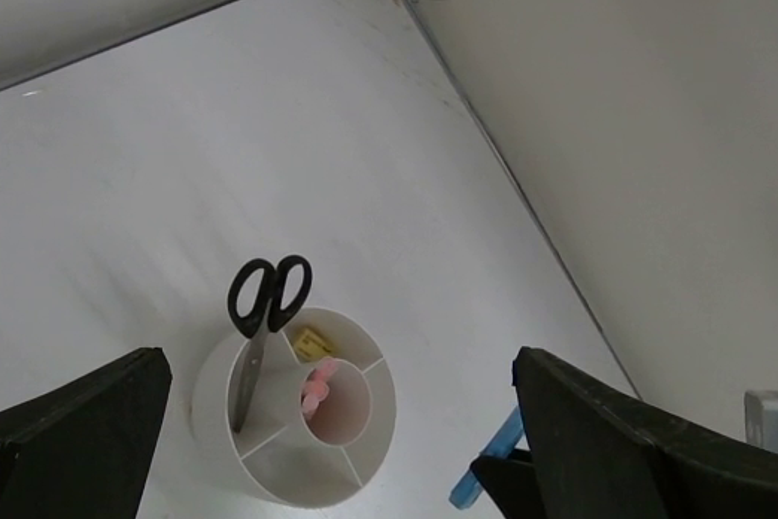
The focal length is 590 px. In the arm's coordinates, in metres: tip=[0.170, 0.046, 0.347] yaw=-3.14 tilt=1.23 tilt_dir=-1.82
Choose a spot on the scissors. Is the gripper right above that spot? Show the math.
Scissors: pixel (267, 316)
Going straight down, the gripper lands at: (82, 419)
Offset right in the image ≈ 0.093 m
Offset up in the image ≈ 0.068 m
Image right, in the arm's axes = (cos(yaw), sin(yaw)) = (cos(-3.14), sin(-3.14)) = (-1.000, -0.002)
Image up, in the arm's axes = (-sin(yaw), cos(yaw)) = (0.002, -1.000)
Move = offset right * image right + offset up * image up = 0.093 * (-1.000, -0.002) + 0.068 * (0.002, -1.000) = (-0.093, -0.068) m
Target = tip + move = (0.170, 0.046) + (-0.093, -0.068) = (0.077, -0.022) m
Distance to move = sqrt((-0.093)^2 + (-0.068)^2) = 0.115 m
Lined up (within 0.02 m)? 0.115 >= 0.02, so no
